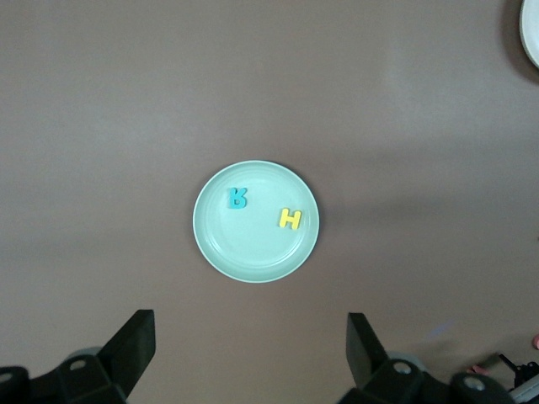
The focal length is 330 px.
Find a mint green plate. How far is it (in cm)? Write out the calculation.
Pixel: (246, 237)
Endpoints: (193, 221), (318, 221)
Size in the image = 318 - 193 = 125 px
True size ≈ 20.0 cm
Distance from the camera = focal length × true size / size in the image = 330 × 20.0 / 125 = 52.8 cm
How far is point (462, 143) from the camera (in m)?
0.527
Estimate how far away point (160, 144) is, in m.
0.519
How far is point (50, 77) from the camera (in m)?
0.498
